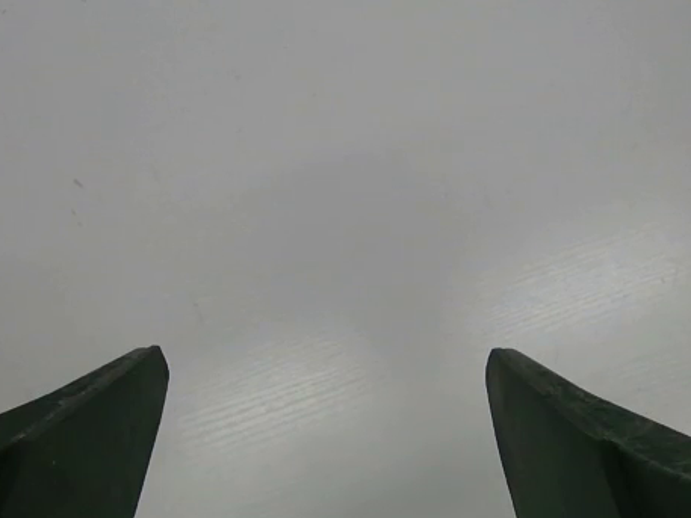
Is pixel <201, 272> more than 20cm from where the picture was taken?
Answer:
yes
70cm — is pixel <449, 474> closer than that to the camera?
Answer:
yes
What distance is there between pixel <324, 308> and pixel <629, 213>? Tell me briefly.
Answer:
The actual distance between pixel <324, 308> and pixel <629, 213> is close to 22.2cm.
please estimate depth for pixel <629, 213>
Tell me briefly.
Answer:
In camera coordinates, pixel <629, 213> has a depth of 41.1cm.
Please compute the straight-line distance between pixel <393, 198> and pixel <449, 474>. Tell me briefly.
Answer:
A straight line from pixel <393, 198> to pixel <449, 474> would be 18.8cm long.
